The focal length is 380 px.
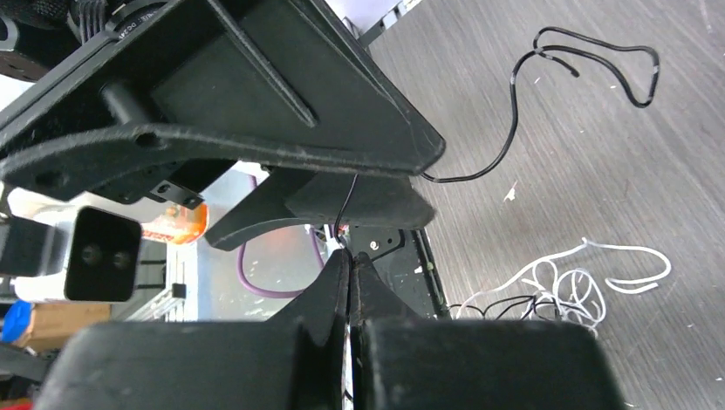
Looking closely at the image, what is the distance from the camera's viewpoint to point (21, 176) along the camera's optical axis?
0.328 ft

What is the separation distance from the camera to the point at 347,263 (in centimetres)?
12.3

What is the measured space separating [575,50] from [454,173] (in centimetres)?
16.4

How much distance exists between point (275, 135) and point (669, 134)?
33.7 cm

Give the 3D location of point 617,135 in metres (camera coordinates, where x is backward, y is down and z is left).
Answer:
(-0.328, -0.060, -0.220)

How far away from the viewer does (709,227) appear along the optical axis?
10.80 inches

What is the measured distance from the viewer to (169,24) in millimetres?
103

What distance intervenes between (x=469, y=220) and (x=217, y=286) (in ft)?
1.565

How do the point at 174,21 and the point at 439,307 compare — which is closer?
the point at 174,21

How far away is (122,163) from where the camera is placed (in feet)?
0.362

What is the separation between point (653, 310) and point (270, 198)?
290 mm

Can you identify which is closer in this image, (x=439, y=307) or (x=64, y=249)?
(x=64, y=249)

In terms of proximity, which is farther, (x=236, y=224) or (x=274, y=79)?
(x=236, y=224)

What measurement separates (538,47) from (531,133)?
0.096 meters

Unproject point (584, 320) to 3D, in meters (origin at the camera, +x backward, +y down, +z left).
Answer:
(-0.307, 0.095, -0.182)

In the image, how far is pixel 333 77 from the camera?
11.0 cm

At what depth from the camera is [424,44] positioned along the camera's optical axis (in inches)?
19.79

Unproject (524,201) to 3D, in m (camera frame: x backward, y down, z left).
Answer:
(-0.364, -0.003, -0.156)

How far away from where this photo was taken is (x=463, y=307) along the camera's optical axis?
374 mm

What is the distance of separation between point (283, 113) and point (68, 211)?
11.0 cm

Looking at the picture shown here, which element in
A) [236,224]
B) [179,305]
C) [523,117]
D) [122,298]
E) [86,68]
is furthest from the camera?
[179,305]

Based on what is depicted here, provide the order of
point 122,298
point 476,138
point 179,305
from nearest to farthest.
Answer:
point 122,298
point 476,138
point 179,305

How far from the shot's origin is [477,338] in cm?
3.3
